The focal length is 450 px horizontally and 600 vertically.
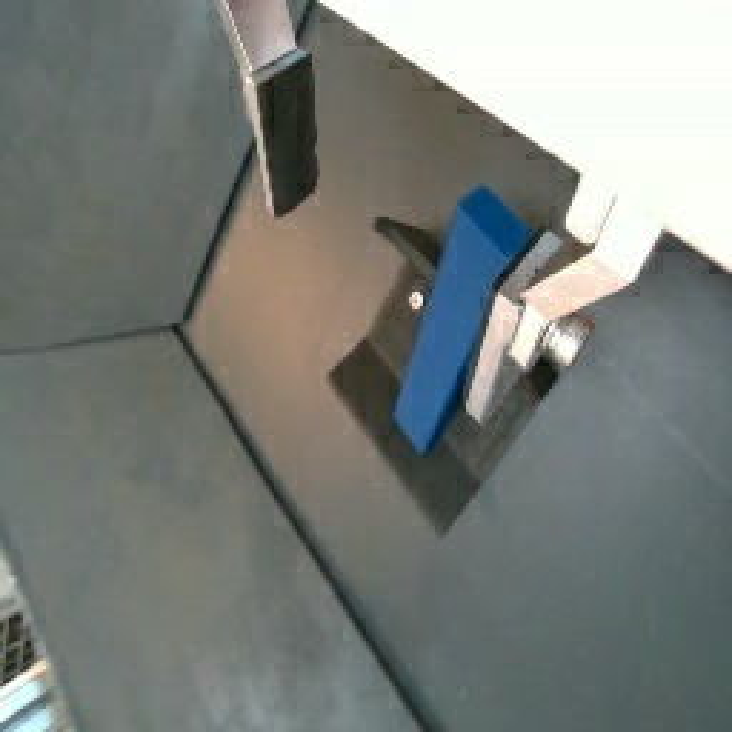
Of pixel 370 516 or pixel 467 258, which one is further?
pixel 370 516

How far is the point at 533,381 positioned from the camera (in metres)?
0.240

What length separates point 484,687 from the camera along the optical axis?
332 millimetres

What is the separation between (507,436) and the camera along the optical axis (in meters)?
0.302

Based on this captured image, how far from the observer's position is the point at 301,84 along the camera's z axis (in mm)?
143

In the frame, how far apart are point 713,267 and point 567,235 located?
76 millimetres

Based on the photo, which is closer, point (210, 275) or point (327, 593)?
point (327, 593)

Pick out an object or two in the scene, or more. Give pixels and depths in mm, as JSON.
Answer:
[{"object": "bar", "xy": [458, 318], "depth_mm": 230}]

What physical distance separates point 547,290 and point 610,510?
0.762ft

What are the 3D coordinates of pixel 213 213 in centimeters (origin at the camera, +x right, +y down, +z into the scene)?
(-13.6, -10.8, 41.7)

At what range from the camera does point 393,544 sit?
1.188ft

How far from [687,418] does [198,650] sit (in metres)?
0.375

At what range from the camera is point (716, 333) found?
24.5 cm

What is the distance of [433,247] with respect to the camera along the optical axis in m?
0.304

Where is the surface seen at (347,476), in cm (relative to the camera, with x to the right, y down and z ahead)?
(-0.9, 7.0, 37.9)

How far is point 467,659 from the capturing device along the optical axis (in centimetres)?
33.7

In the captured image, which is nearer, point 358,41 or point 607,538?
point 607,538

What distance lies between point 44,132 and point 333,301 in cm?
26.9
